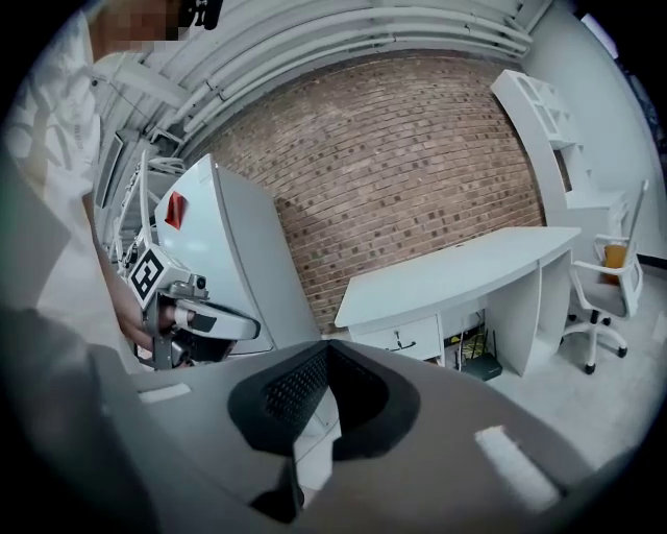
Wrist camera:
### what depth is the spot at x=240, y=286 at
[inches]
20.2

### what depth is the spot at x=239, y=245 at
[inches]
22.3

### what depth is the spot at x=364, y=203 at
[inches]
38.1

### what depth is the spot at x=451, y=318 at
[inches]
33.4

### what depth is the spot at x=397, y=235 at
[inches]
37.9

